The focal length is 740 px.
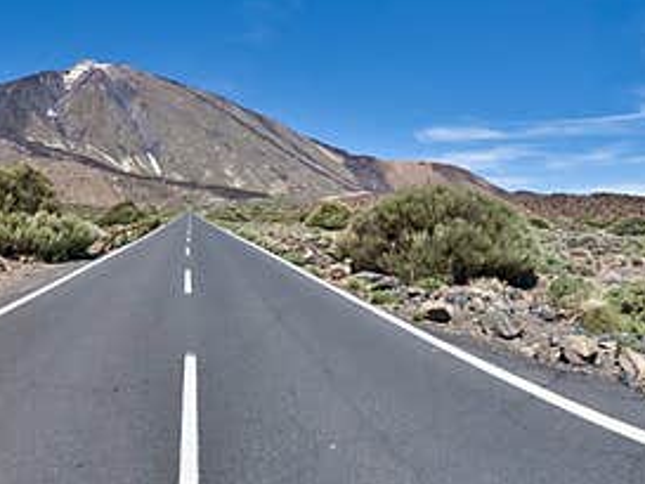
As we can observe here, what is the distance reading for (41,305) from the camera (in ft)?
37.3

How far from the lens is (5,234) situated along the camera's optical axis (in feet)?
70.1

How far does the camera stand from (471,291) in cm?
1422

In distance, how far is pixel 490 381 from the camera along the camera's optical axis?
6933mm

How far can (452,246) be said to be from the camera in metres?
17.1

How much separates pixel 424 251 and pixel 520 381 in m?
10.2

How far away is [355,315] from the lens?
36.8 feet

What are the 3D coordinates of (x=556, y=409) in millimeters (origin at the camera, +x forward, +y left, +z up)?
(5944, -1677, -1288)

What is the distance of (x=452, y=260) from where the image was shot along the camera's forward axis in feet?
55.0

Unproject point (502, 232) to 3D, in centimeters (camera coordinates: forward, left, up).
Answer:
(1767, -375, 14)

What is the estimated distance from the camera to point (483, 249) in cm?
1685

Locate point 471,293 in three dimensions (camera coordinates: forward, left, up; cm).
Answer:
(1376, -244, -96)

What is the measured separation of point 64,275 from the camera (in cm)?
1727

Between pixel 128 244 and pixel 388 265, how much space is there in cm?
1799
